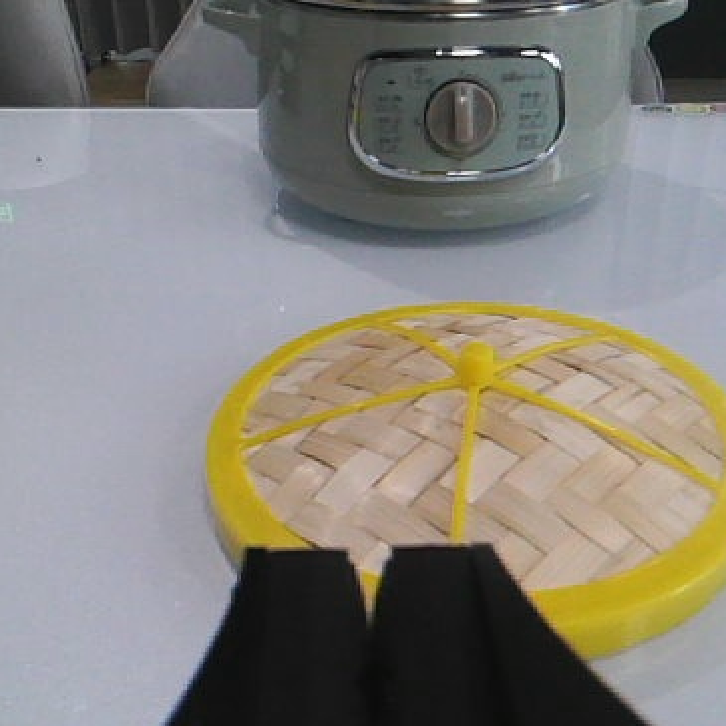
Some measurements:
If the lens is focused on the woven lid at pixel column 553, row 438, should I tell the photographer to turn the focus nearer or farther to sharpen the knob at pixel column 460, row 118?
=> farther
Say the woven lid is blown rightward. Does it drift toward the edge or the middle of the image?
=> the edge
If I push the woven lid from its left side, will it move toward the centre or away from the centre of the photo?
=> away from the centre
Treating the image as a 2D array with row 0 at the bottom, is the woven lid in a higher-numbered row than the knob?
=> no
